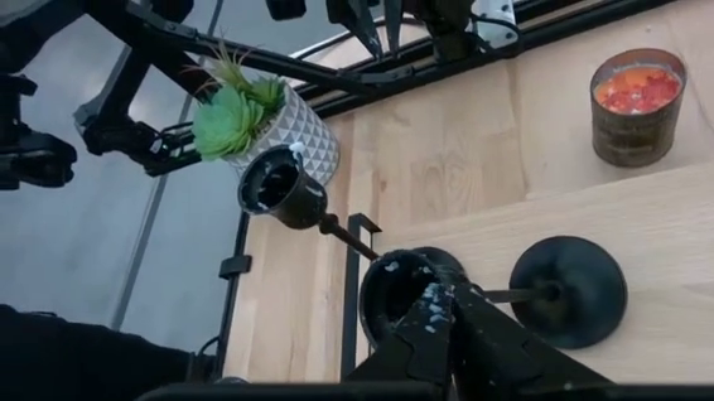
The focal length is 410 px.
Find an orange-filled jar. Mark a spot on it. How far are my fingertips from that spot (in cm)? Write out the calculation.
Where the fingertips would meet: pixel (445, 300), depth ≈ 10.9 cm
Orange-filled jar: pixel (640, 77), depth ≈ 37.2 cm
Ahead = object depth - fingertip depth = 37.2 - 10.9 = 26.3 cm
Right of the fingertips ≈ 20.4 cm
Down from the fingertips ≈ -15.8 cm
Total distance = √(ahead² + right² + down²) = √(26.3² + 20.4² + (-15.8)²) = 36.8 cm
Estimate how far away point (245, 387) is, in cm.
3.6
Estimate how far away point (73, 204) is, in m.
2.585
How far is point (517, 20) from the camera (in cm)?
54.5
